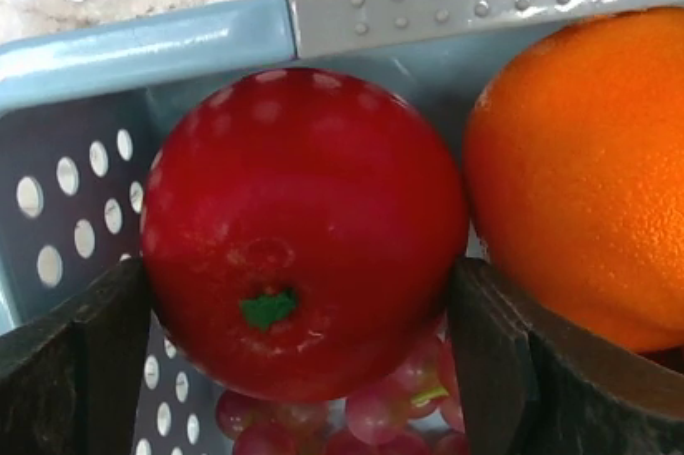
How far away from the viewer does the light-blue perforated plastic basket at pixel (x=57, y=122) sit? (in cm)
The camera is 14.1cm from the light-blue perforated plastic basket at pixel (x=57, y=122).

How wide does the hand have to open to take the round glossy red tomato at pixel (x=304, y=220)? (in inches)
Maybe 2.6in.

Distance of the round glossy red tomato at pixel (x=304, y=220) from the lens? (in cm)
I'd estimate 12.4cm.

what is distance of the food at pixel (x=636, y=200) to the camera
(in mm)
About 117mm from the camera.

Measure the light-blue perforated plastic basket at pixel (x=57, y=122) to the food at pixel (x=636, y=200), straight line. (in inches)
roughly 4.6in

